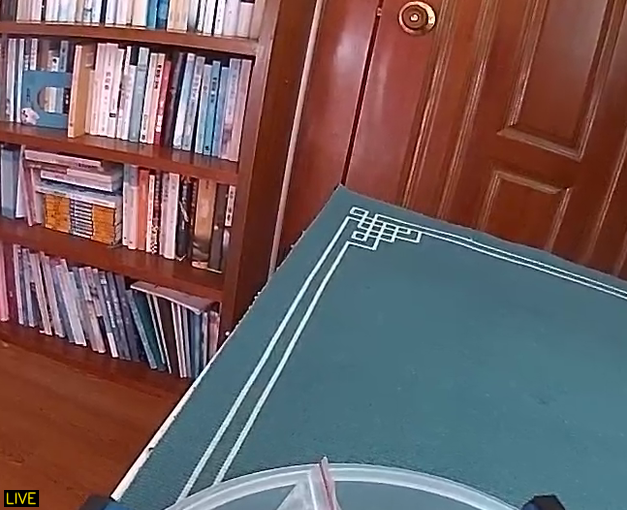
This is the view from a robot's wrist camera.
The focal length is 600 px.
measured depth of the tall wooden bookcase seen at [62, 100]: 4.0ft
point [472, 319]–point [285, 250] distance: 3.1ft
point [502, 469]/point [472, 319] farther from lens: point [472, 319]
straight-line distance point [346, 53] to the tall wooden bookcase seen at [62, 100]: 2.1ft
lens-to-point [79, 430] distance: 4.0ft
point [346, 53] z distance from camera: 3.9ft
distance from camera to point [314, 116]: 4.1ft
